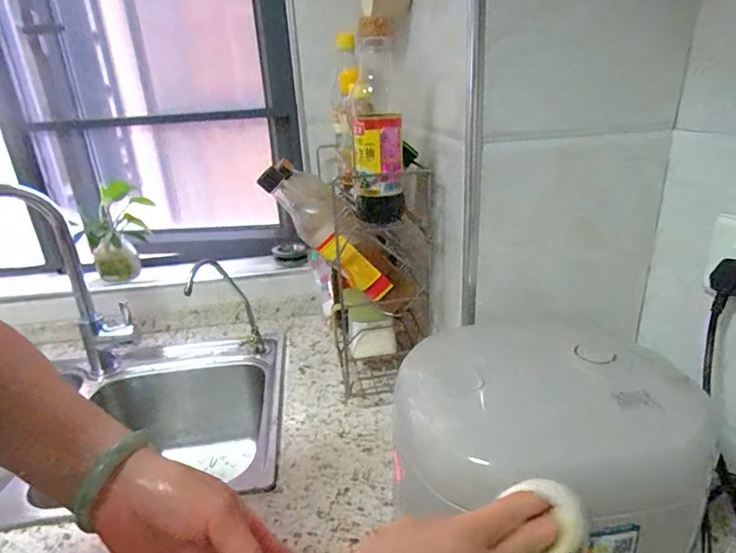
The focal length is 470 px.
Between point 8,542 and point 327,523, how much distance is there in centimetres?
35.6

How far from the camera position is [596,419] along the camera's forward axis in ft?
1.227

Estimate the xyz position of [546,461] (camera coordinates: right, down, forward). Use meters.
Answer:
(0.141, 0.146, 0.368)

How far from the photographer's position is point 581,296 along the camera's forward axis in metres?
0.602

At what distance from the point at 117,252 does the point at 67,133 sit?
0.851ft

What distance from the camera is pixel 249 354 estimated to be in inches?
34.56

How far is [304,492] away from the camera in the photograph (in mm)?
567

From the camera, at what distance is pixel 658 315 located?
1.856ft

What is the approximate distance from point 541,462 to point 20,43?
113.1 centimetres

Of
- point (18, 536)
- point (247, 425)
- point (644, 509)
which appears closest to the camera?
point (644, 509)

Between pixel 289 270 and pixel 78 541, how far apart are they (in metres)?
0.585

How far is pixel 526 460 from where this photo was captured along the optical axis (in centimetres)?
37.3

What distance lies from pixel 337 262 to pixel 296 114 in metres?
0.417

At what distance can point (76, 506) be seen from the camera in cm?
29.6

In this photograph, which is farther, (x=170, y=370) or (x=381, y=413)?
(x=170, y=370)

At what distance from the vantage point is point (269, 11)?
85.1 centimetres

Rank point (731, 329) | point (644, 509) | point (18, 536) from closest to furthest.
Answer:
1. point (644, 509)
2. point (731, 329)
3. point (18, 536)

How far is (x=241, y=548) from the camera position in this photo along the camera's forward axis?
28.4 cm

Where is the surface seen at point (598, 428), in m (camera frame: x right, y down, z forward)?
(0.183, 0.121, 0.370)

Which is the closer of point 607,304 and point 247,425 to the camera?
point 607,304

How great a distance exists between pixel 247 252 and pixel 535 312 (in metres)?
0.658

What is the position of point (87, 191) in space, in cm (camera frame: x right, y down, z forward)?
(-60.5, -18.4, 100.4)

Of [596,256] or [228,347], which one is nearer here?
[596,256]
